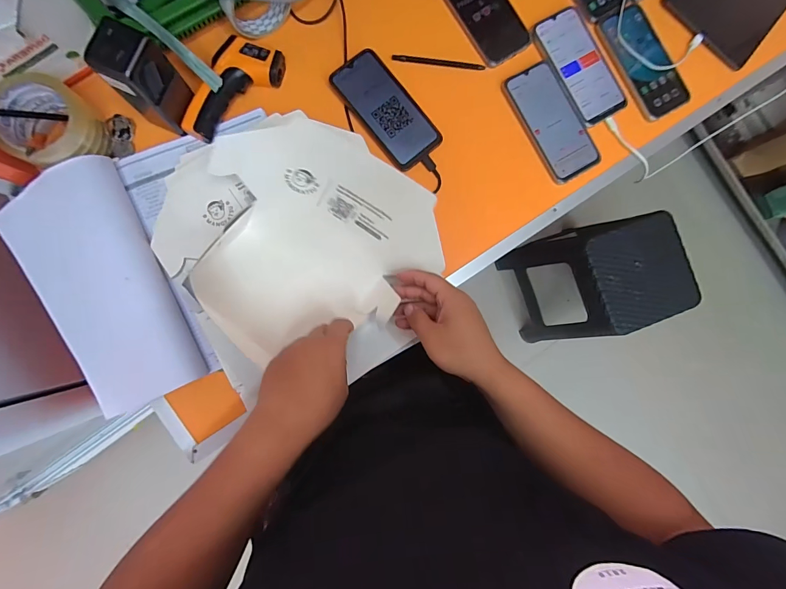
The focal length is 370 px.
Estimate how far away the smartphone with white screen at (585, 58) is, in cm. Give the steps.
Edges: (552, 15), (609, 115)
Physical size ≈ 17.0 cm
Size in the image = √((609 − 552)² + (115 − 15)²) = 115 px
Depth = focal length × physical size ÷ size in the image = 370 × 17.0 ÷ 115 = 54.7 cm
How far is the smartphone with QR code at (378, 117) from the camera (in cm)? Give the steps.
Edges: (344, 64), (423, 159)
Physical size ≈ 17.2 cm
Size in the image = √((423 − 344)² + (159 − 64)²) = 124 px
Depth = focal length × physical size ÷ size in the image = 370 × 17.2 ÷ 124 = 51.3 cm
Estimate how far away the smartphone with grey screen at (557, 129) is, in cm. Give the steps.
Edges: (523, 71), (581, 173)
Physical size ≈ 16.9 cm
Size in the image = √((581 − 523)² + (173 − 71)²) = 117 px
Depth = focal length × physical size ÷ size in the image = 370 × 16.9 ÷ 117 = 53.4 cm
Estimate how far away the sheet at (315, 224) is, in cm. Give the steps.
Edges: (268, 117), (268, 363)
Physical size ≈ 28.4 cm
Size in the image = 363 − 117 = 246 px
Depth = focal length × physical size ÷ size in the image = 370 × 28.4 ÷ 246 = 42.7 cm
